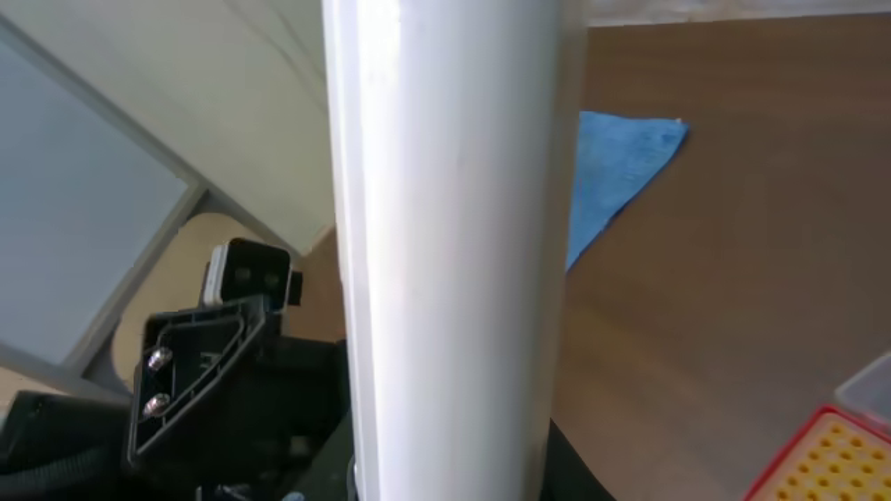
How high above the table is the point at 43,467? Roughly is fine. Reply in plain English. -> It's 294 millimeters up.
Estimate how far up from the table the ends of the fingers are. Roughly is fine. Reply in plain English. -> The tips are 295 millimeters up.
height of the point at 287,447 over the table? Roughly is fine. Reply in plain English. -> Its height is 237 millimeters.
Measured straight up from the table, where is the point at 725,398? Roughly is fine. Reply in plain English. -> It's 0 millimeters up.
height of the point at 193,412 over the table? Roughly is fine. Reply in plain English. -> Its height is 286 millimeters.
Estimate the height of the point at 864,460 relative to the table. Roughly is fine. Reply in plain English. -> Its height is 62 millimeters.
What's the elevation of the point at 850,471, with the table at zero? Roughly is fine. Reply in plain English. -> Its height is 62 millimeters.
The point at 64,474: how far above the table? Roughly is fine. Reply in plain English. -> It's 286 millimeters up.
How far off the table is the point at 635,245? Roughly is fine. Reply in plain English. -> It's 0 millimeters up.
